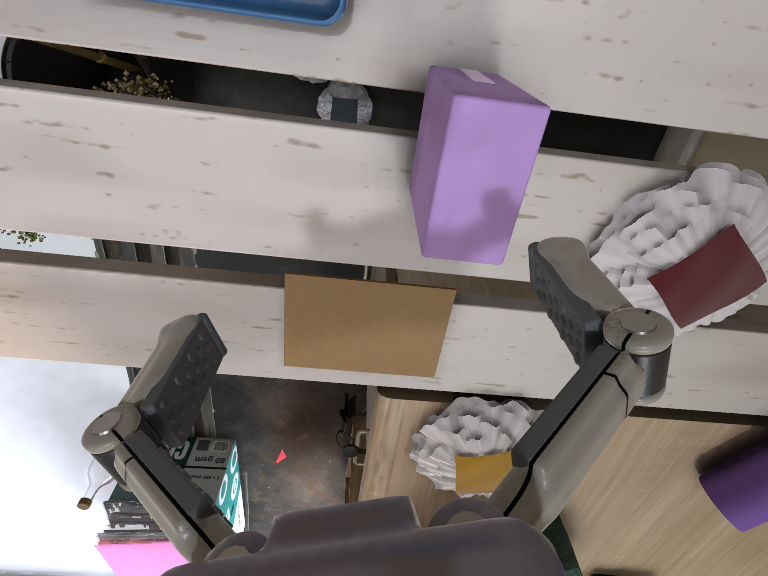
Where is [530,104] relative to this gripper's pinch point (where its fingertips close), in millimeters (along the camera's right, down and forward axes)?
(69, -84, 67)

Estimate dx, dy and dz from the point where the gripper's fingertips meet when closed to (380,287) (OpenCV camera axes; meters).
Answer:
(0.002, -0.003, 0.233)

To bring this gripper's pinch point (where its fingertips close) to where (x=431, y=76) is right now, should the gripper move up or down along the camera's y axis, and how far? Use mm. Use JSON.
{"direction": "up", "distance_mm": 127}

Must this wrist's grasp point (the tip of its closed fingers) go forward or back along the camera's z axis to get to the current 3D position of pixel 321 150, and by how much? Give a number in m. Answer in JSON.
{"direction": "forward", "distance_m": 0.175}

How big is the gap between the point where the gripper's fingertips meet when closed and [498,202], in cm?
11.9

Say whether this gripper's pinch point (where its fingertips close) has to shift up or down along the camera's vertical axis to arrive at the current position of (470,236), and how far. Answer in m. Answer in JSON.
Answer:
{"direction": "up", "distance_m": 0.030}

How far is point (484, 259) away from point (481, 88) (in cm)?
8.4

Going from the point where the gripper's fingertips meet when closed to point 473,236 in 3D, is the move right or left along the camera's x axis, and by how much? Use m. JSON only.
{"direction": "right", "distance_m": 0.051}

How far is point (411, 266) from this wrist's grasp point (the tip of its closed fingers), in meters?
0.229

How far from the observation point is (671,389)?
1.439ft

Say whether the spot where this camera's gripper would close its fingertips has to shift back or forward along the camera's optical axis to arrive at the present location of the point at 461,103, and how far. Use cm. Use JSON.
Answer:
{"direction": "forward", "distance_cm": 6.5}

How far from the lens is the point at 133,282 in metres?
0.359

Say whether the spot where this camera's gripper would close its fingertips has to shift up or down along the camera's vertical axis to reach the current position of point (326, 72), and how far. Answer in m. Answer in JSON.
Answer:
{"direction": "up", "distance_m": 0.137}

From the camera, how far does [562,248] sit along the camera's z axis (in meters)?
0.111

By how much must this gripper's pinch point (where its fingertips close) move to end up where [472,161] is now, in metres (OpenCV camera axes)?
(0.046, -0.062, 0.080)

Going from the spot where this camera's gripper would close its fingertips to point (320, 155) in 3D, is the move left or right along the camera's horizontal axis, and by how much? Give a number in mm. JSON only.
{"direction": "left", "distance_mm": 39}

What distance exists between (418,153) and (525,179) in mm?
92

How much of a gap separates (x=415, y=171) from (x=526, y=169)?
0.315 ft

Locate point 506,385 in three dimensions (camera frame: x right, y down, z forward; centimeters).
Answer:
(11.9, 9.4, 43.1)

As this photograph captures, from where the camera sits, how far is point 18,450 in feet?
5.307
